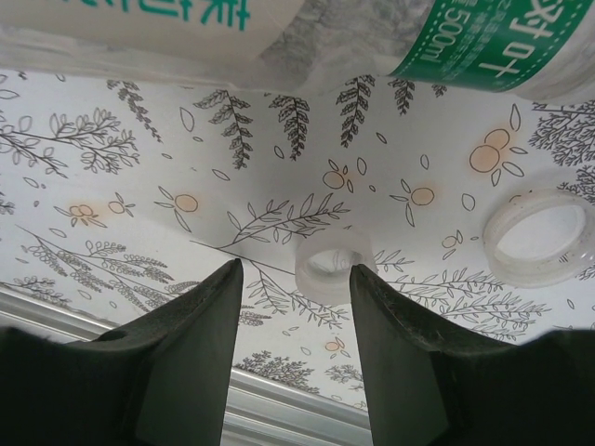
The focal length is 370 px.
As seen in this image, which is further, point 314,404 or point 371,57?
point 314,404

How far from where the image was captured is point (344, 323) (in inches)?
7.08

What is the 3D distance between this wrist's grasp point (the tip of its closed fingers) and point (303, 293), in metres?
0.021

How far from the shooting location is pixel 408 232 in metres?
0.146

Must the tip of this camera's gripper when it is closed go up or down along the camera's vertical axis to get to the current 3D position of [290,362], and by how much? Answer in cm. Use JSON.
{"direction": "down", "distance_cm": 5.9}

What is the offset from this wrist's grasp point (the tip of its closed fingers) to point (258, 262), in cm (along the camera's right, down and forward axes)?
(-1.6, -0.2, 0.8)

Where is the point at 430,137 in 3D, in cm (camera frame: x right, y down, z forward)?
(4.4, -2.8, 12.2)

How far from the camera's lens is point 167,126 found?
12.2 centimetres

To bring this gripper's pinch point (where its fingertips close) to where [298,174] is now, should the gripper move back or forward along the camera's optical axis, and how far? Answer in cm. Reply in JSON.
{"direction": "back", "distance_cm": 1.8}

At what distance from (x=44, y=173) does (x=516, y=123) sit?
166 millimetres

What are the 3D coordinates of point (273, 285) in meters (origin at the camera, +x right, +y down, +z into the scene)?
(-0.012, 0.029, 0.165)

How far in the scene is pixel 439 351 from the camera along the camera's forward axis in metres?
0.055

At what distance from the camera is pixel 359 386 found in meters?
0.214

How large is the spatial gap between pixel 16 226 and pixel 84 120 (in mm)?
63

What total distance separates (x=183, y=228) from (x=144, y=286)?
42 millimetres

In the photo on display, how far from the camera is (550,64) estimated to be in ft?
0.230

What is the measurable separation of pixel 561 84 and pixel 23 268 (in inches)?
8.02

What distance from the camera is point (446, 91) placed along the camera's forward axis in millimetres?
113

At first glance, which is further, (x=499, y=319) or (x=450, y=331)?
(x=499, y=319)

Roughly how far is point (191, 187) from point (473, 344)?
105mm

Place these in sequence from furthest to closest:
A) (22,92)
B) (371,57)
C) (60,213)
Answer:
1. (60,213)
2. (22,92)
3. (371,57)

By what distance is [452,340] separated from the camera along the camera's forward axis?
71 mm

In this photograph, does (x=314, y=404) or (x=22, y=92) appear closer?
(x=22, y=92)

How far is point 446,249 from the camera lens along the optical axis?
0.151 meters

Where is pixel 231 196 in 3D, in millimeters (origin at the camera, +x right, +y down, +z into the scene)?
(-26, -9, 137)

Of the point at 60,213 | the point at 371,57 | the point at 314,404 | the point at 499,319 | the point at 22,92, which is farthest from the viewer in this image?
the point at 314,404

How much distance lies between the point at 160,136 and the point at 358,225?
0.261ft
